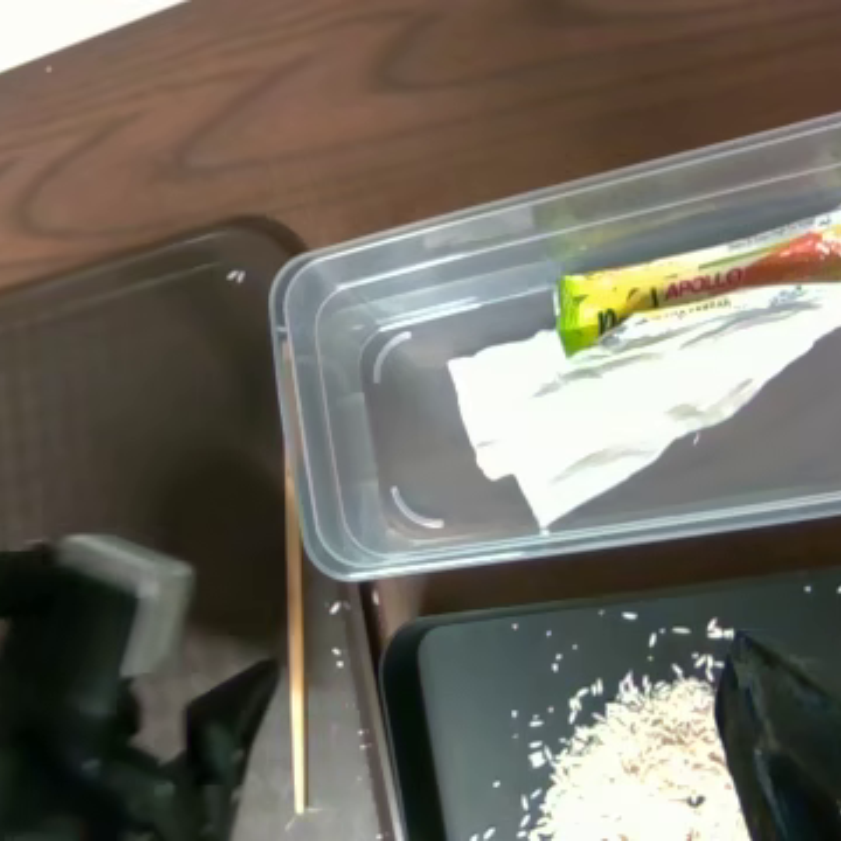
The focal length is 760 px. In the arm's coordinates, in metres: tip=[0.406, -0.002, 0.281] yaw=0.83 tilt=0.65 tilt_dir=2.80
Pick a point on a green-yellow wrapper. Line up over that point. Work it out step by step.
Green-yellow wrapper: at (725, 265)
Spot straight below the gripper: (502, 582)
Offset right in the image ≈ 0.101 m
Offset up in the image ≈ 0.137 m
Image right, in the arm's axes = (cos(yaw), sin(yaw)) = (cos(0.83), sin(0.83)) = (0.675, 0.738)
Image up, in the arm's axes = (-sin(yaw), cos(yaw)) = (-0.738, 0.675)
Move = offset right × image right + offset up × image up = 0.101 × (0.675, 0.738) + 0.137 × (-0.738, 0.675) = (-0.033, 0.167) m
Target = tip + move = (0.406, -0.002) + (-0.033, 0.167) = (0.373, 0.165) m
Length of the move = √((-0.033)² + 0.167²) = 0.170 m
Lined up already (within 0.02 m)? 0.170 ≥ 0.02, so no
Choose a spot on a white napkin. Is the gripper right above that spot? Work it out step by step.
White napkin: at (648, 409)
Spot straight below the gripper: (502, 582)
Offset right in the image ≈ 0.068 m
Offset up in the image ≈ 0.078 m
Image right, in the arm's axes = (cos(yaw), sin(yaw)) = (cos(0.83), sin(0.83)) = (0.675, 0.738)
Image up, in the arm's axes = (-sin(yaw), cos(yaw)) = (-0.738, 0.675)
Move = offset right × image right + offset up × image up = 0.068 × (0.675, 0.738) + 0.078 × (-0.738, 0.675) = (-0.012, 0.103) m
Target = tip + move = (0.406, -0.002) + (-0.012, 0.103) = (0.394, 0.101) m
Length of the move = √((-0.012)² + 0.103²) = 0.104 m
Lined up (within 0.02 m)? 0.104 ≥ 0.02, so no
